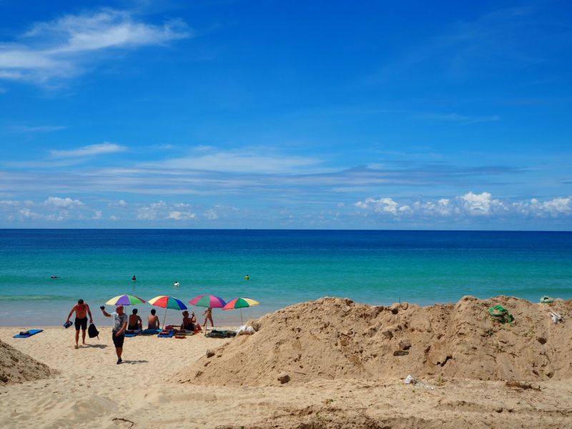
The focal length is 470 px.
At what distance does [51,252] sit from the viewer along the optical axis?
73625 millimetres

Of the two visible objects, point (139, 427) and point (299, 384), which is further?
point (299, 384)

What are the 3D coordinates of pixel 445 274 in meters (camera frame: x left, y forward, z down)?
(-15.24, 44.84, 5.69)

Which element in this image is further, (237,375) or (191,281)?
(191,281)

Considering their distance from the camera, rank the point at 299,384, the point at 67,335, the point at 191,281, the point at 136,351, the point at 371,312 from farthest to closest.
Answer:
the point at 191,281
the point at 67,335
the point at 136,351
the point at 371,312
the point at 299,384

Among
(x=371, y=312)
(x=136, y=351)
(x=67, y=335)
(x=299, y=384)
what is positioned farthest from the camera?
(x=67, y=335)

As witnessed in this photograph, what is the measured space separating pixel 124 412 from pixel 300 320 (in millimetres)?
4717

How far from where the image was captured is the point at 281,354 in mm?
10914

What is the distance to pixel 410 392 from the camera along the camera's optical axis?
30.4 feet

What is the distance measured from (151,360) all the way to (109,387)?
3.68 m

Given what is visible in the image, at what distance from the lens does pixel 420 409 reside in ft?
27.6

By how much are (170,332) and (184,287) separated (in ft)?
55.1

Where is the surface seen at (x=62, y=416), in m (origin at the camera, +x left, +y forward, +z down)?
(3.87, 8.15, 3.50)

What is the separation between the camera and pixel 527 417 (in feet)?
27.1

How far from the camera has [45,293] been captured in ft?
102

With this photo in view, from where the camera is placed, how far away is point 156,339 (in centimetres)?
1714

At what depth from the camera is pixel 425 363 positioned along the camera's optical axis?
10.8m

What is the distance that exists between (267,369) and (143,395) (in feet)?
8.82

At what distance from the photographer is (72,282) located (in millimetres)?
36844

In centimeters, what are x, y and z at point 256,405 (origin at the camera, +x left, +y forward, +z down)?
(56, 884, 358)

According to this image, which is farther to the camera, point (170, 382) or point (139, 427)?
point (170, 382)

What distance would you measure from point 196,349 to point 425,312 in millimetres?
7797

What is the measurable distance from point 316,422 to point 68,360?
31.0 feet
